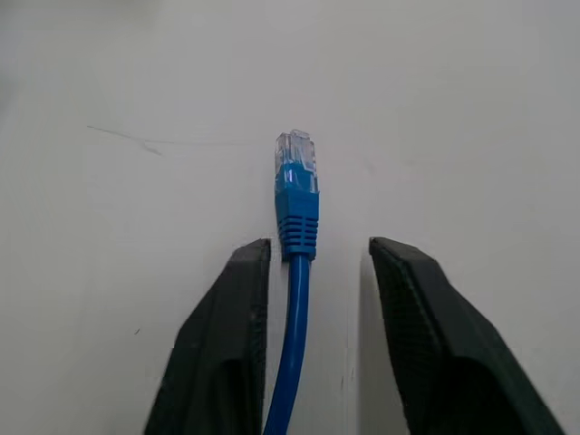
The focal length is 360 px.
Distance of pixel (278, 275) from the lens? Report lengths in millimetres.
around 107 mm

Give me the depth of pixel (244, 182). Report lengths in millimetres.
around 118 mm

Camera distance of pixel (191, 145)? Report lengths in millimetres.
around 121 mm

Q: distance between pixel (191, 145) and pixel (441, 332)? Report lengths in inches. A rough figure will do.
around 4 in

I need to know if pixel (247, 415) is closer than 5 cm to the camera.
no

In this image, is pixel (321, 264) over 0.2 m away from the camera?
no

